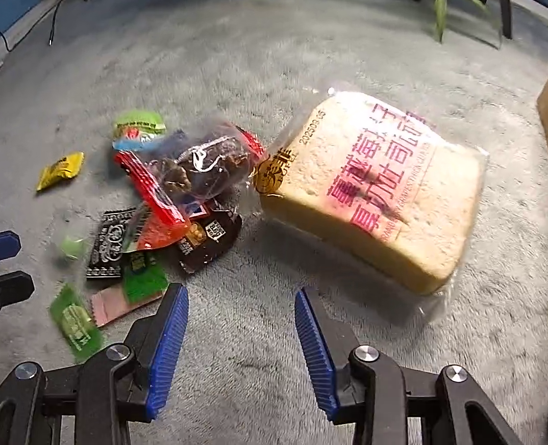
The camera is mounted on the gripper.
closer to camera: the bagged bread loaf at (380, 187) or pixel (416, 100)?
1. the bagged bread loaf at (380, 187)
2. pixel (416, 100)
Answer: 1.
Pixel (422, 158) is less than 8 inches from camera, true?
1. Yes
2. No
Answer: 1.
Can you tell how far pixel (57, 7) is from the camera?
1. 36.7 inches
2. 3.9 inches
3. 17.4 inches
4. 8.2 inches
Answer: 3.
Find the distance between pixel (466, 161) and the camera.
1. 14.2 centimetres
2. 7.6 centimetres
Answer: 1.
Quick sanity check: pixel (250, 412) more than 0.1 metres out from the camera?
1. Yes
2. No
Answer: 1.
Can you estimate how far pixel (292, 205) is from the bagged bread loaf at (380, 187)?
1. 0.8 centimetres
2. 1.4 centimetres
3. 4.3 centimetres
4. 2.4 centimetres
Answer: 3.
